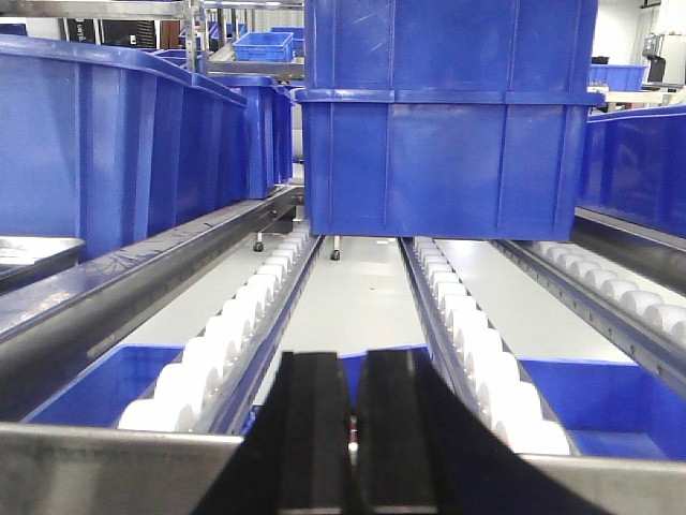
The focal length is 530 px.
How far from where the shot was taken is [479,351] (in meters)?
0.316

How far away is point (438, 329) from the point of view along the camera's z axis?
397 millimetres

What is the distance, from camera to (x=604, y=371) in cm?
95.1

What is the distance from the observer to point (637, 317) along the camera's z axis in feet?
1.349

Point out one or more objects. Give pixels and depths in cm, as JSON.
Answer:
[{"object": "rollers", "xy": [257, 312], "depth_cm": 38.1}]

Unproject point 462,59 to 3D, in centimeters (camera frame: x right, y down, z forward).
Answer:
(13.5, -20.3, 60.3)

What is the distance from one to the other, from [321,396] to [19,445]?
0.422 ft

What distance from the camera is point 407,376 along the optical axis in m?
0.100

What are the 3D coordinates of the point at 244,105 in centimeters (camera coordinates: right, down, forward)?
(-16.0, -22.1, 87.7)

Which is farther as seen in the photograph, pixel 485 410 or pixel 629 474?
pixel 485 410

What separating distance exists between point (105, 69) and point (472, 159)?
1.309ft

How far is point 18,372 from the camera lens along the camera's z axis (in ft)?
0.846

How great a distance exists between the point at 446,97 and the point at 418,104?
3.2cm

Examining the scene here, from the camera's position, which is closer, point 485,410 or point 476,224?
point 485,410

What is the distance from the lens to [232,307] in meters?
0.364

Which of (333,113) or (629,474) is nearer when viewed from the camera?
(629,474)

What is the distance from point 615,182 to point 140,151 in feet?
2.241

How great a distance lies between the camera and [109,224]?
0.433 meters
